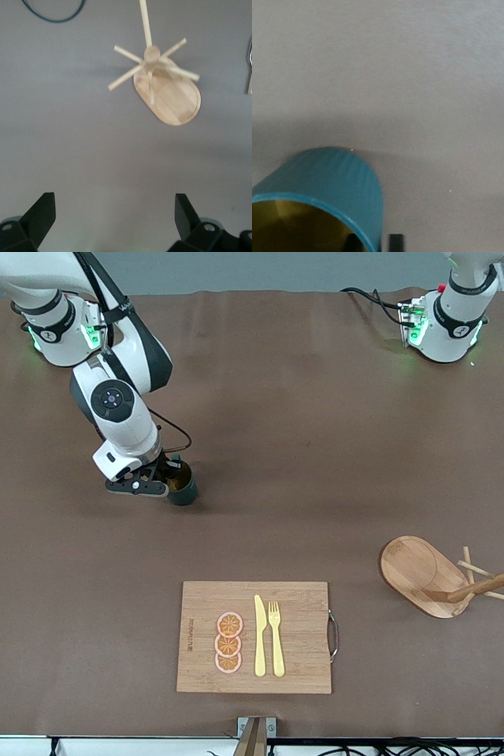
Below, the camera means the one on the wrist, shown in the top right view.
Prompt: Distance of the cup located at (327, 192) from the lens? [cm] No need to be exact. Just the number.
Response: 15

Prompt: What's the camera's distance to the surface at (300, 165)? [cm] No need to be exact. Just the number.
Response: 18

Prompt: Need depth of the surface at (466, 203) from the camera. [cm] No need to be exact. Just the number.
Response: 22

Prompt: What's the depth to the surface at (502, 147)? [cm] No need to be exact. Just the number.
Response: 21

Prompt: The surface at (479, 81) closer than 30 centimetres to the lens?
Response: Yes.

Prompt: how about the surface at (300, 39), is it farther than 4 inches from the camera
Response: Yes.

